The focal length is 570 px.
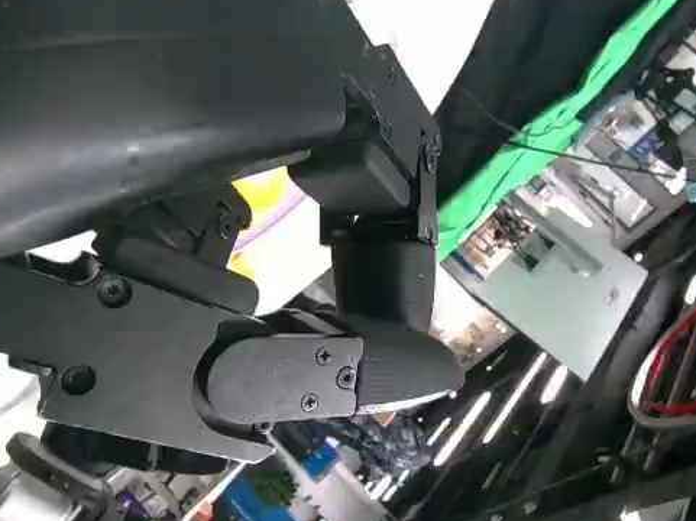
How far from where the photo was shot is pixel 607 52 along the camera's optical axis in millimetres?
778

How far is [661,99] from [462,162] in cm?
55.7

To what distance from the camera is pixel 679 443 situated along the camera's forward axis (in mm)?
3241

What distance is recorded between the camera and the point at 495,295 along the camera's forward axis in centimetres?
149.4

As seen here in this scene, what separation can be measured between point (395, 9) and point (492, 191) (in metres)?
0.641

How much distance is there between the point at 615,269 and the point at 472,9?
1254 mm

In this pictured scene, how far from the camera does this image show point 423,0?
0.430 metres

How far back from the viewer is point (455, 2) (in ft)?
1.592

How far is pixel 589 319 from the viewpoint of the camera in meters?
1.488

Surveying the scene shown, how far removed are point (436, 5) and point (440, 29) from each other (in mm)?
54

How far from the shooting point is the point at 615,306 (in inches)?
59.83

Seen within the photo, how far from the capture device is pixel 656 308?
16.028 feet

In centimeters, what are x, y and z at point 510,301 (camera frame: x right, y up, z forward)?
(42.4, -10.9, 148.9)

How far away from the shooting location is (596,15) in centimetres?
72.2

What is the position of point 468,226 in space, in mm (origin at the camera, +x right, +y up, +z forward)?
(228, 64, 1087)

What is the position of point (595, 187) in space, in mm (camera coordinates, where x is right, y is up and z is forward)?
(2530, 750, 5826)
